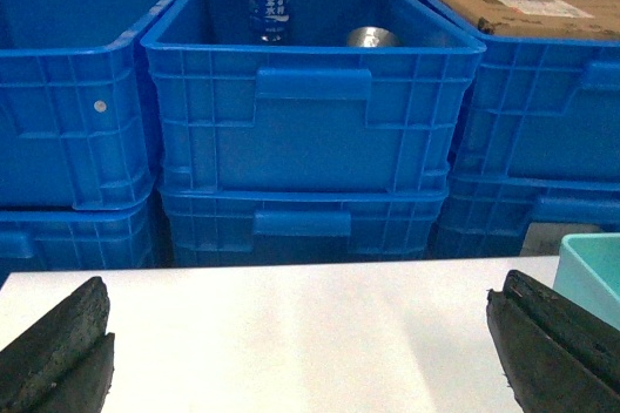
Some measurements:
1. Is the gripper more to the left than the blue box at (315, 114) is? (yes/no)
yes
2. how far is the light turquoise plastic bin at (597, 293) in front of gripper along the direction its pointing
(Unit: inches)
6.2in forward.
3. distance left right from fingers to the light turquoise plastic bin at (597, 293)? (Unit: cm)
21.9cm right, more or less.
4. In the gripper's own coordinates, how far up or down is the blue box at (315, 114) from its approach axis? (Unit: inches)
Move the gripper 4.3in down.
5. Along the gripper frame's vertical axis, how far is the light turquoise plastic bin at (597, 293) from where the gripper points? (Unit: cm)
Move 16.3cm down.
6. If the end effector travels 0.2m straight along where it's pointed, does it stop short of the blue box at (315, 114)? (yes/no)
yes
